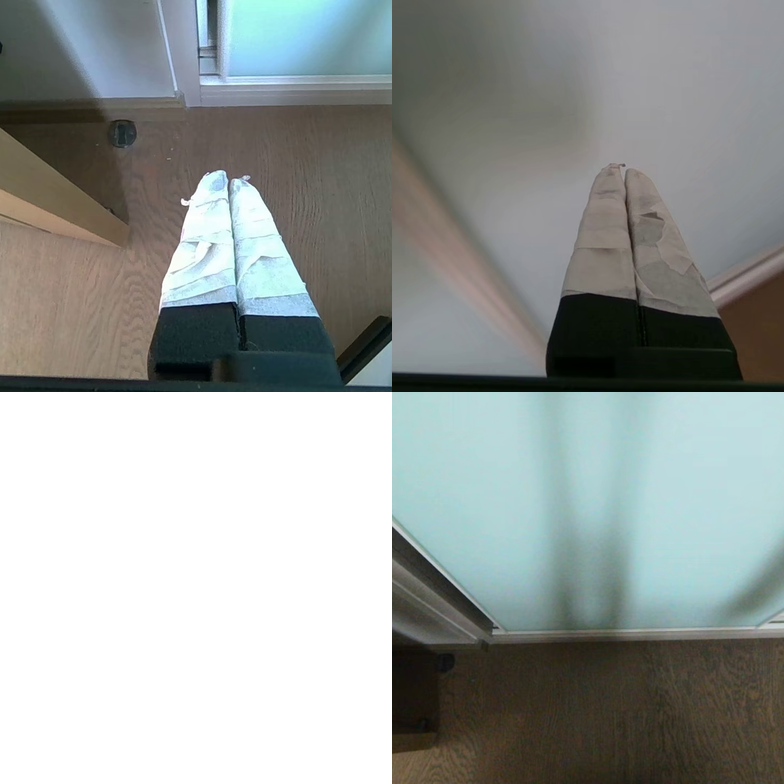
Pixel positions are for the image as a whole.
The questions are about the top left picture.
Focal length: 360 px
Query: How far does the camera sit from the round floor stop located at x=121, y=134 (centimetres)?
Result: 76.1 centimeters
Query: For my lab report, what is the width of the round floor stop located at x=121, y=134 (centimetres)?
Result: 6.1 centimeters
